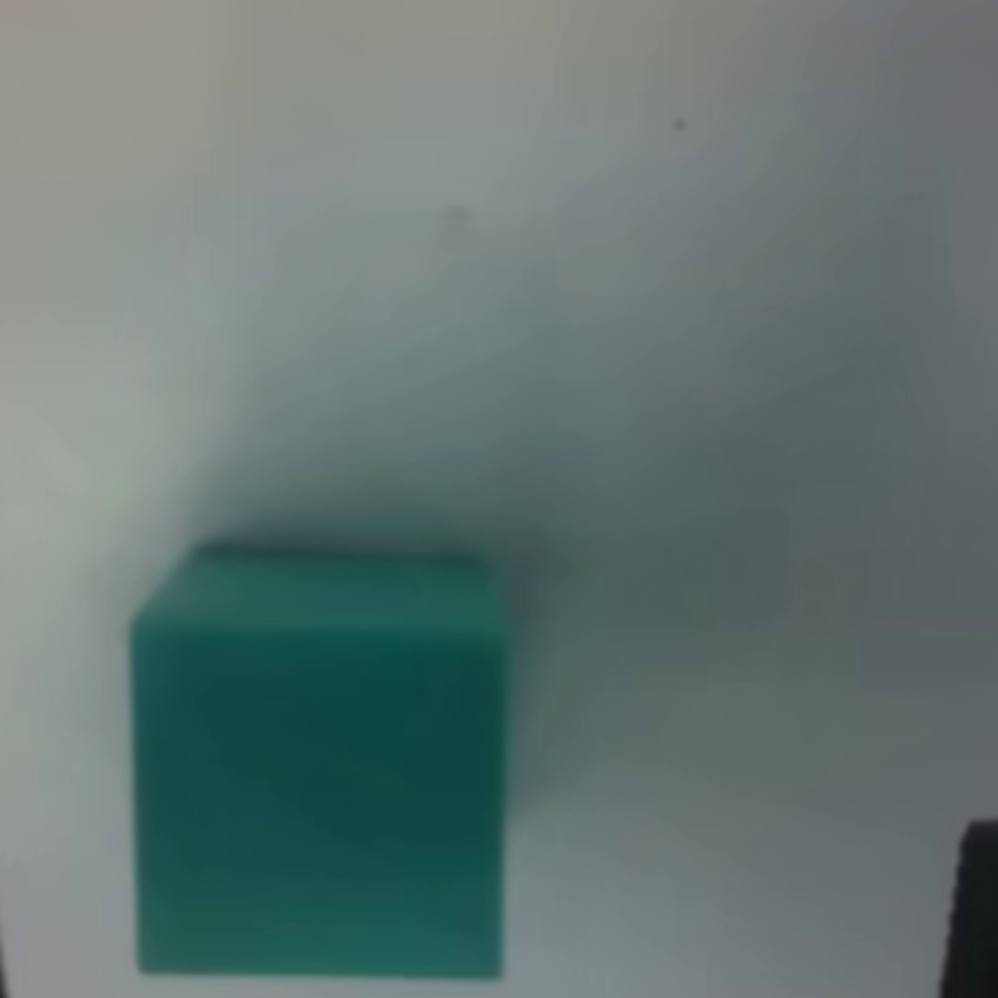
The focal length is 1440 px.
What's the range from the camera to the teal block? Reply in plain English. Around 153 millimeters.
how wide the teal block is? Reply in plain English. It's about 39 millimeters across.
